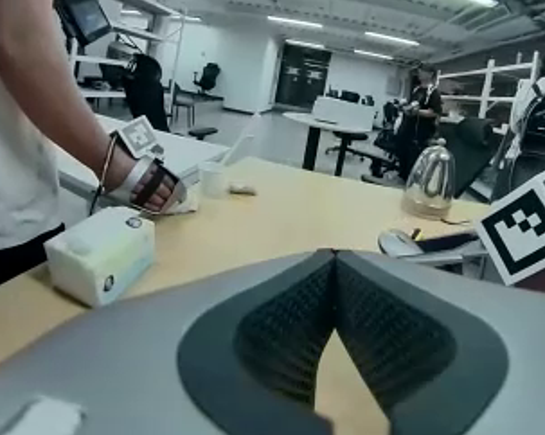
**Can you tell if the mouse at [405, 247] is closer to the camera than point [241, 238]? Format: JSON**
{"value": true}

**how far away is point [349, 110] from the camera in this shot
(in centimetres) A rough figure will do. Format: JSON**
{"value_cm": 244}

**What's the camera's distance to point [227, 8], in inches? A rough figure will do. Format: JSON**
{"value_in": 161}

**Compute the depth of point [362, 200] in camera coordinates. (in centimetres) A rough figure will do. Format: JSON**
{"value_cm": 83}

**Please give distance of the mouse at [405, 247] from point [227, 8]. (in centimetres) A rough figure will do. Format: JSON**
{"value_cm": 551}

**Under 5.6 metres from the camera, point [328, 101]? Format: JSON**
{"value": true}

